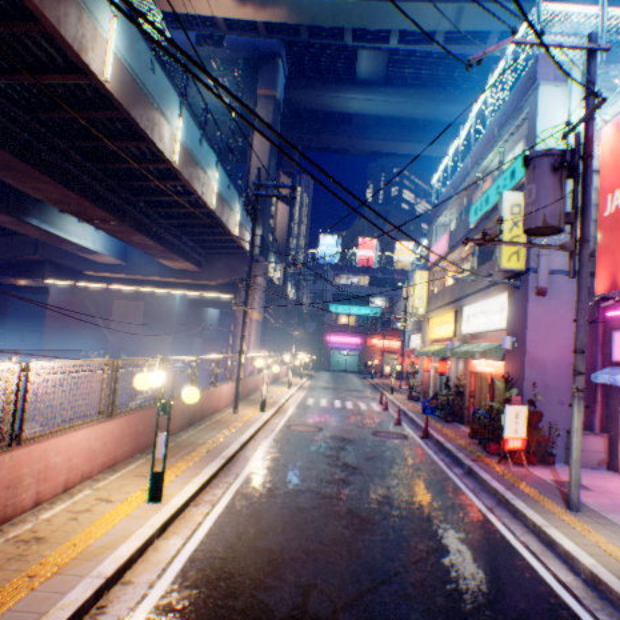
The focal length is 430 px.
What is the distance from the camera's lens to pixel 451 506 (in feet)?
27.9

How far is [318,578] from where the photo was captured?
18.1 ft

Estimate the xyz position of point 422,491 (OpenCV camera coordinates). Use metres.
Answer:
(2.54, 4.08, 9.34)

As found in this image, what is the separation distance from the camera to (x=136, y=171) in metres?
18.2

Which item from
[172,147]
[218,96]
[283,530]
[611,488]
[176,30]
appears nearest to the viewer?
[218,96]

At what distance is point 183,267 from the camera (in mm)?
31212

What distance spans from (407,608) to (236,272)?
27945mm

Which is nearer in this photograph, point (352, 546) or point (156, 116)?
point (352, 546)

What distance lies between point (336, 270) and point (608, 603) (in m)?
59.7

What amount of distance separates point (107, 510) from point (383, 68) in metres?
36.8

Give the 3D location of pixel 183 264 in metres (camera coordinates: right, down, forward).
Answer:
(-8.62, -3.08, 30.08)

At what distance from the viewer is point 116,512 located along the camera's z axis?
6.72 m

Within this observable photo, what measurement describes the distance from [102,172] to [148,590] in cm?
1722

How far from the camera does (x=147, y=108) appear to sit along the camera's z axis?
47.0 ft

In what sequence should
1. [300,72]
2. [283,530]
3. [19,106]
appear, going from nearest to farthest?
[283,530] < [19,106] < [300,72]

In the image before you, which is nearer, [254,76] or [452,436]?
[452,436]

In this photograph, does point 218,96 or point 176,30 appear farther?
point 176,30

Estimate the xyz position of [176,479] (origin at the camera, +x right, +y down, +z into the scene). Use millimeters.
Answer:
(-2601, 3347, 8500)

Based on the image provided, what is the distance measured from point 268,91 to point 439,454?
29.9 metres

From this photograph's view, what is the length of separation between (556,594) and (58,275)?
120 ft

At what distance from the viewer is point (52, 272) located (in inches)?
1328

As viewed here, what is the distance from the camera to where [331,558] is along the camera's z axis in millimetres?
6059

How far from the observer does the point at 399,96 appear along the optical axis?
1436 inches
